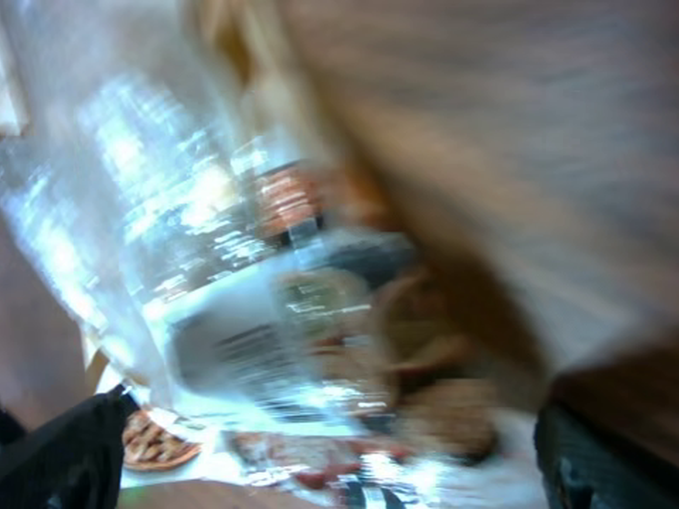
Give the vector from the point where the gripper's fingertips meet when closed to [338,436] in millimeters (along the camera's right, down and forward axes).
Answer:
(0, 6, 7)

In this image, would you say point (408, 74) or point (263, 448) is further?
point (263, 448)

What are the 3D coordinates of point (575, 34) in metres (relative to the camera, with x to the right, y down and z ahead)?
(0.036, -0.033, 0.069)

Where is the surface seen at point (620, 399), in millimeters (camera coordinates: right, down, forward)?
(53, 27, 86)

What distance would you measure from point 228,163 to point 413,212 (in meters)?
0.041

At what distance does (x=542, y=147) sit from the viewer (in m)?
0.077

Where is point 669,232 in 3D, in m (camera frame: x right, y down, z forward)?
(0.052, -0.003, 0.071)

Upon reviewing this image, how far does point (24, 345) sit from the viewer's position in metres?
0.293

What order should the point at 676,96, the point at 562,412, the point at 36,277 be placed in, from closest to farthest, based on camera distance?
1. the point at 676,96
2. the point at 562,412
3. the point at 36,277

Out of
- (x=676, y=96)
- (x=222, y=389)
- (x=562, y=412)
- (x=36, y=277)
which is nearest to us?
(x=676, y=96)

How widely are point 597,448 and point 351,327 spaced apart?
47mm

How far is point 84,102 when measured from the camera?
0.446 ft

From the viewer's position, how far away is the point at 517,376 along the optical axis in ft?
0.317

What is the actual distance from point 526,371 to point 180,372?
80 mm

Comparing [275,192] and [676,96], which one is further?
[275,192]

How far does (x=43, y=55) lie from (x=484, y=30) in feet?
0.460

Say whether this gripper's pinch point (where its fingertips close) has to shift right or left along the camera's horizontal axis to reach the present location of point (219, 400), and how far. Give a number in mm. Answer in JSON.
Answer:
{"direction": "left", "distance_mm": 29}

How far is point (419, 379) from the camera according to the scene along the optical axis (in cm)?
9.5

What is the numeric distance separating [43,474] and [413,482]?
0.246 feet

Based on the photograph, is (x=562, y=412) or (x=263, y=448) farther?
(x=263, y=448)

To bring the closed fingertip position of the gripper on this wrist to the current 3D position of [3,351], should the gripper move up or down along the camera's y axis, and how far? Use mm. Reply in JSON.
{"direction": "down", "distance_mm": 35}

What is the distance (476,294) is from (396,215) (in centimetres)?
2.3

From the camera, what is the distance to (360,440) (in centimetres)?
10.1

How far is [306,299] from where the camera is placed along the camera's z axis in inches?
3.70

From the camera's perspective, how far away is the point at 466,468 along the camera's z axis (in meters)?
0.103

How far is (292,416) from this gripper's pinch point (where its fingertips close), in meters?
0.013

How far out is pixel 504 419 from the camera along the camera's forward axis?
0.328 ft
